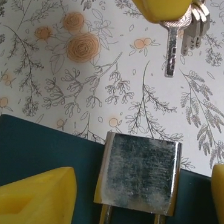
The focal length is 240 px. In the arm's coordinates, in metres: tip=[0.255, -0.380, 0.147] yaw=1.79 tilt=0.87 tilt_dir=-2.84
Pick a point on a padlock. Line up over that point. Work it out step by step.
Padlock: pixel (138, 179)
Going straight down, the gripper lands at: (143, 176)
Error right in the picture ≈ 0.000 m
Error up in the picture ≈ -0.002 m
Picture right, in the arm's axes = (cos(yaw), sin(yaw)) = (cos(1.79), sin(1.79)) = (-0.217, 0.976)
Picture up, in the arm's axes = (-sin(yaw), cos(yaw)) = (-0.976, -0.217)
Move = error right × picture right + error up × picture up = 0.000 × (-0.217, 0.976) + (-0.002) × (-0.976, -0.217) = (0.002, 0.000) m
Goal = tip + move = (0.255, -0.380) + (0.002, 0.000) = (0.257, -0.380) m
Distance to move = √(0.002² + 0.000²) = 0.002 m
Lined up to begin with (within 0.02 m)? 0.002 < 0.02, so yes
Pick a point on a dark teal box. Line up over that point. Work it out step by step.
Dark teal box: pixel (22, 147)
Going straight down, the gripper lands at: (143, 176)
Error right in the picture ≈ -0.054 m
Error up in the picture ≈ 0.013 m
Picture right, in the arm's axes = (cos(yaw), sin(yaw)) = (cos(1.79), sin(1.79)) = (-0.217, 0.976)
Picture up, in the arm's axes = (-sin(yaw), cos(yaw)) = (-0.976, -0.217)
Move = error right × picture right + error up × picture up = -0.054 × (-0.217, 0.976) + 0.013 × (-0.976, -0.217) = (-0.001, -0.056) m
Goal = tip + move = (0.255, -0.380) + (-0.001, -0.056) = (0.254, -0.436) m
Distance to move = √((-0.001)² + (-0.056)²) = 0.056 m
Lined up to begin with (within 0.02 m)? 0.056 ≥ 0.02, so no
